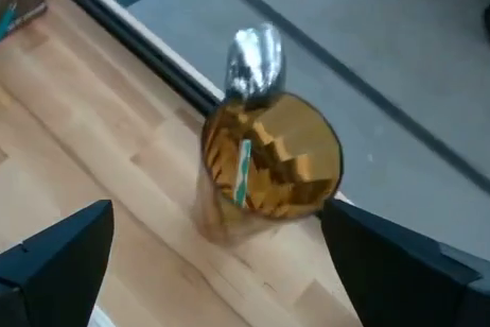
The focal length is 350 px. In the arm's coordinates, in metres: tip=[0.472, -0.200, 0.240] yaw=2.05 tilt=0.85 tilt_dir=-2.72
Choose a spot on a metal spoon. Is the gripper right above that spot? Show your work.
Metal spoon: pixel (255, 55)
Spot straight below the gripper: (189, 301)
Offset right in the picture ≈ 0.030 m
Offset up in the picture ≈ 0.127 m
Picture right, in the arm's axes = (cos(yaw), sin(yaw)) = (cos(2.05), sin(2.05)) = (-0.461, 0.887)
Picture up, in the arm's axes = (-sin(yaw), cos(yaw)) = (-0.887, -0.461)
Move = offset right × picture right + offset up × picture up = 0.030 × (-0.461, 0.887) + 0.127 × (-0.887, -0.461) = (-0.126, -0.032) m
Goal = tip + move = (0.472, -0.200) + (-0.126, -0.032) = (0.346, -0.232) m
Length of the move = √((-0.126)² + (-0.032)²) = 0.130 m
Lined up (within 0.02 m)? 0.130 ≥ 0.02, so no
